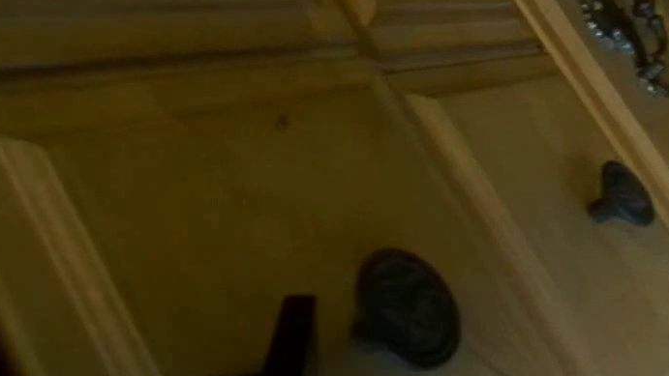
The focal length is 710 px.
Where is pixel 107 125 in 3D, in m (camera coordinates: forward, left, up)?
(0.177, 0.055, 0.015)

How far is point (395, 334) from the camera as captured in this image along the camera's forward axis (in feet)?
0.525

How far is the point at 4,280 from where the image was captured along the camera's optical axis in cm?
14.5

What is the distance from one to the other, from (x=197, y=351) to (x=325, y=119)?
93 millimetres

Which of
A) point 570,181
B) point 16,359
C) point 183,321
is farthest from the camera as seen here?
point 570,181

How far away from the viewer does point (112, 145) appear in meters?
0.175

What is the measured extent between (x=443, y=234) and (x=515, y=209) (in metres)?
0.044

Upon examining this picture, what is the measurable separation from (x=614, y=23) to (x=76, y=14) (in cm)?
31.5

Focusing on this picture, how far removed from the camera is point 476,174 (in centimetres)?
26.1

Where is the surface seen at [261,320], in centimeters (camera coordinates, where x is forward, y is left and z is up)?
(17.2, 1.8, -3.2)

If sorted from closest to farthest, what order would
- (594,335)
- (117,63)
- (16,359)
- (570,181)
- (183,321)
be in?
(16,359), (183,321), (117,63), (594,335), (570,181)

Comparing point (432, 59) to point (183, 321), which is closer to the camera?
point (183, 321)

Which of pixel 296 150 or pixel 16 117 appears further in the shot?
pixel 296 150

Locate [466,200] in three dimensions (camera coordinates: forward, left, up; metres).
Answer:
(0.249, -0.047, -0.005)

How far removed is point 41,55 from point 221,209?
56 mm

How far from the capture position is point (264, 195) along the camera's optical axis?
194mm

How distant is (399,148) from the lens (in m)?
0.240

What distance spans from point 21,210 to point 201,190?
4.3cm

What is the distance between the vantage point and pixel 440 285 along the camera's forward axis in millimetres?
171

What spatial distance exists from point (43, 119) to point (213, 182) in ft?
0.138

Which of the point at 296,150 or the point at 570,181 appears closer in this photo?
the point at 296,150

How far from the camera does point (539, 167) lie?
287mm

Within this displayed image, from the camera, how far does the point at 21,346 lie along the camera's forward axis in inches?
5.52
